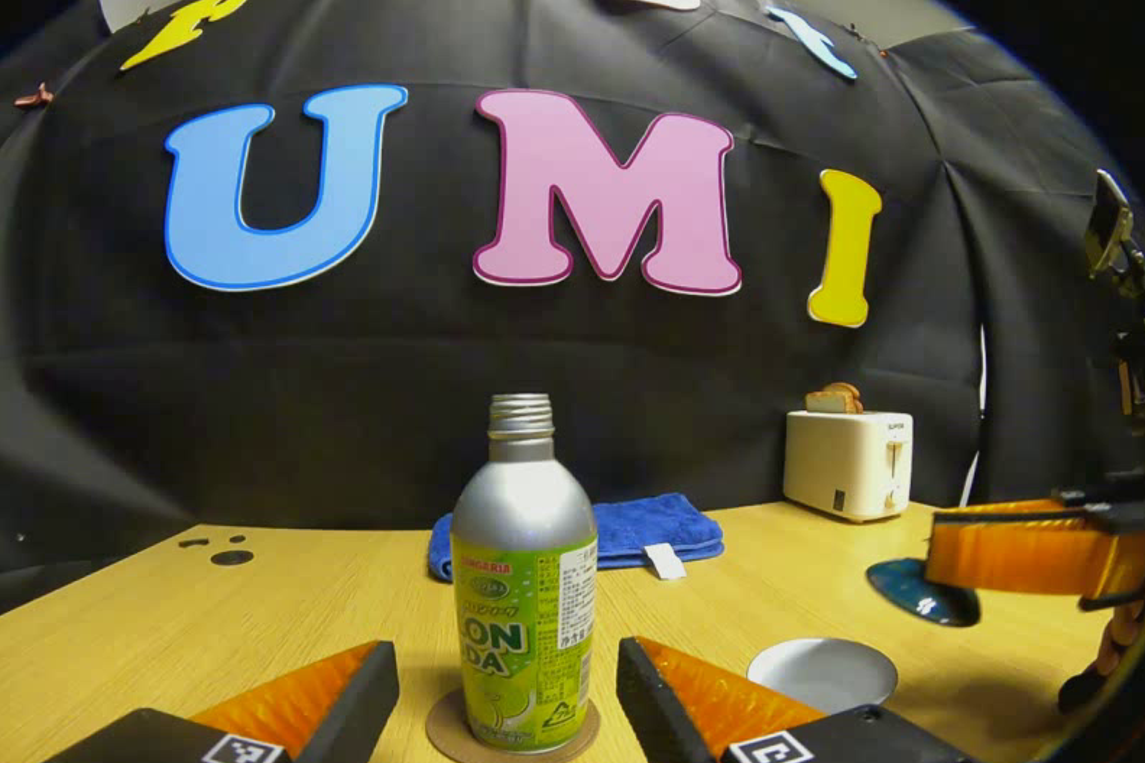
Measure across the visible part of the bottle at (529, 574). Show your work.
Real size ≈ 5.6 cm
Opposite edges: (453, 577), (596, 573)
Apparent size = √((596 - 453)² + (577 - 573)²) = 143 px
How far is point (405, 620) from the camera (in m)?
0.322
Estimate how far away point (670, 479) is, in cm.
59.1
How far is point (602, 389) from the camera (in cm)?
55.2
